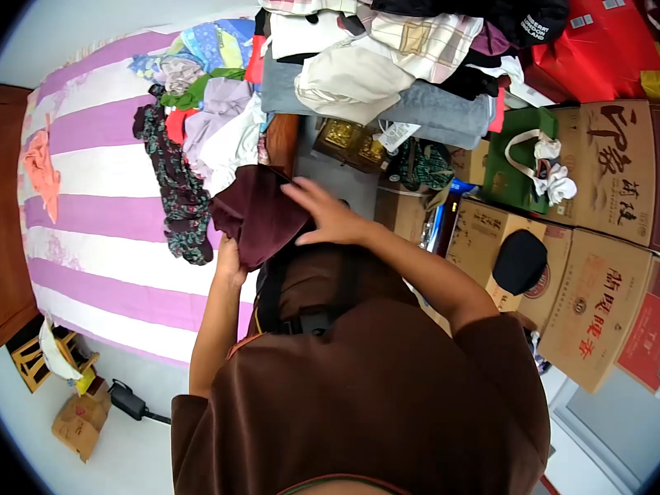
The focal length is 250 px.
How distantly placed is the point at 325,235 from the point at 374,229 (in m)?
0.088

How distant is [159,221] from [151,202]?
91 millimetres

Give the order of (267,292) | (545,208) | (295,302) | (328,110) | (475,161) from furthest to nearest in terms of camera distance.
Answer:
(475,161)
(545,208)
(328,110)
(267,292)
(295,302)

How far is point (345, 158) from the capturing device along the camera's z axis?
1059 millimetres

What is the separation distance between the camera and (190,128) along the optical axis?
666 millimetres

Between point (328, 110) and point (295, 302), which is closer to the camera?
point (295, 302)

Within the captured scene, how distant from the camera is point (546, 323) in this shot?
0.626 metres

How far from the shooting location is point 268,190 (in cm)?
48.6

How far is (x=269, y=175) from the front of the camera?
52.7 centimetres

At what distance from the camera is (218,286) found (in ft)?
1.421

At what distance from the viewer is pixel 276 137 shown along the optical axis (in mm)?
806

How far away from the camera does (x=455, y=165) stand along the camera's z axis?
950mm

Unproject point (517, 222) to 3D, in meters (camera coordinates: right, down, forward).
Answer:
(0.553, -0.066, 0.596)

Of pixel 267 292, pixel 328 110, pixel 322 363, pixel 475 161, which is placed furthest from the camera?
pixel 475 161

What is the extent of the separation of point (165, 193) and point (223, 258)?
0.650 meters

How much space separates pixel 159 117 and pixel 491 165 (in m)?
1.350

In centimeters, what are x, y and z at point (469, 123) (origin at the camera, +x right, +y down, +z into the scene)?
(32.8, -29.1, 47.9)

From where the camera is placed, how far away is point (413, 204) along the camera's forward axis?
3.523 ft

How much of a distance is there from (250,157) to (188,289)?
0.669 m

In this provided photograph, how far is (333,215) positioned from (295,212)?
0.088 m

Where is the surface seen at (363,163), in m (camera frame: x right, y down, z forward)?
(0.145, -0.374, 1.075)

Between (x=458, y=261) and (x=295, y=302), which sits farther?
(x=458, y=261)
